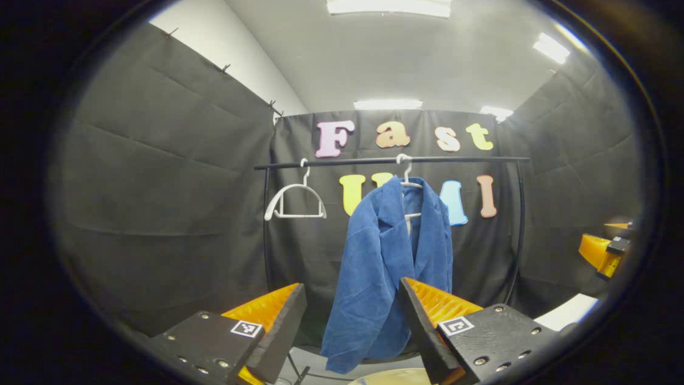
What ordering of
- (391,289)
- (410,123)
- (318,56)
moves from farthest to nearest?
(318,56) > (410,123) > (391,289)

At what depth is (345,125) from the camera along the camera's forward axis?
138.0 cm

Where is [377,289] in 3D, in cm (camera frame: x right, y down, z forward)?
(8.4, 26.3, 40.4)

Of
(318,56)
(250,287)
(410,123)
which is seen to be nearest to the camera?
(250,287)

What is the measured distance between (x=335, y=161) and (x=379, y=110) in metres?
1.048

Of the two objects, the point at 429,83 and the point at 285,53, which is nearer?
the point at 285,53

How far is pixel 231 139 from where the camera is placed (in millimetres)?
1050

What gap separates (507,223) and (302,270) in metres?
1.326

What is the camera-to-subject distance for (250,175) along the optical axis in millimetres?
1182

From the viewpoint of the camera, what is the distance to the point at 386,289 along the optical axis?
408 mm

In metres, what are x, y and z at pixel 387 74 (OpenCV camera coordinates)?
(0.644, -1.915, 2.262)

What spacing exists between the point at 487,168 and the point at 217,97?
1.806m

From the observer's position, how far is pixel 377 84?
2.517 metres

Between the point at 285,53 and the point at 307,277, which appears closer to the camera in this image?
the point at 307,277

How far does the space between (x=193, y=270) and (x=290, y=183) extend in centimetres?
88.6

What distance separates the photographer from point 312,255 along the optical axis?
3.679ft

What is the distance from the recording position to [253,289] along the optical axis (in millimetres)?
970

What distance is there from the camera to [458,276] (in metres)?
0.857

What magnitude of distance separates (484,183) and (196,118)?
5.672 feet

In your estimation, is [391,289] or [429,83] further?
[429,83]

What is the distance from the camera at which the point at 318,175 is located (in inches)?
50.81

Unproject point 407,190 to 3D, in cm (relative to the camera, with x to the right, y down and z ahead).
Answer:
(20.1, -0.4, 57.7)

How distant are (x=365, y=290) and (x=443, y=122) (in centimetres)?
131.5
